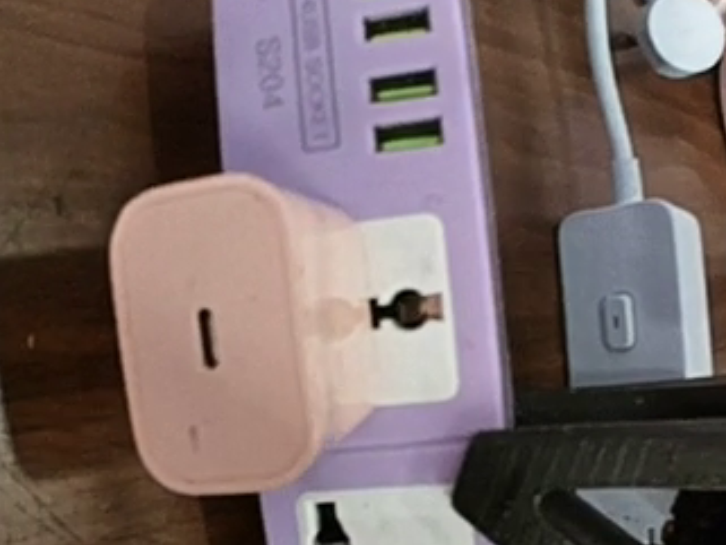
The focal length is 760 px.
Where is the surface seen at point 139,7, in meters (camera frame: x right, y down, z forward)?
(-0.051, -0.060, 0.162)

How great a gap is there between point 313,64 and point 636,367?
0.489ft

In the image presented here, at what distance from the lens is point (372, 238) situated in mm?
136

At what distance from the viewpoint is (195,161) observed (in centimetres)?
16.7

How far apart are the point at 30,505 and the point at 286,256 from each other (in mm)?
74

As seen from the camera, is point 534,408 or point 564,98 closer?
point 534,408

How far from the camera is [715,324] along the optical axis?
1.098ft

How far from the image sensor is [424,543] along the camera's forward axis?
5.32 inches

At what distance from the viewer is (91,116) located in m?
0.151

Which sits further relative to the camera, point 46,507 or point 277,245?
point 46,507

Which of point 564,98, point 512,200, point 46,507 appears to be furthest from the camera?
point 564,98

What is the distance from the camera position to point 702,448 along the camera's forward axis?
0.111m

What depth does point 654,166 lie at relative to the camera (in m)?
0.312

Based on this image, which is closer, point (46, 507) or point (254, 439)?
point (254, 439)

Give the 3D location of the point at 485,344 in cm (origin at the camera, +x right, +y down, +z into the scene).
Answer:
(2.1, 1.3, 13.1)

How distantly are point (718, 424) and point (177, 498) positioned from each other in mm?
107

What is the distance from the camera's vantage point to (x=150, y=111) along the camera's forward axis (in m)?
0.161

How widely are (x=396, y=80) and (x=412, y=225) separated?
27 mm

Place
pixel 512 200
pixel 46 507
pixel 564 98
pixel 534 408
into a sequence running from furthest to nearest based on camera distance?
pixel 564 98
pixel 512 200
pixel 534 408
pixel 46 507

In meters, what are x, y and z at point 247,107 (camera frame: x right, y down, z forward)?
(-0.022, -0.031, 0.140)

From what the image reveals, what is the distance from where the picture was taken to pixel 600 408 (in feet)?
0.542

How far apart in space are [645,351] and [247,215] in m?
0.163

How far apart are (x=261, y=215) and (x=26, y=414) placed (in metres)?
0.066
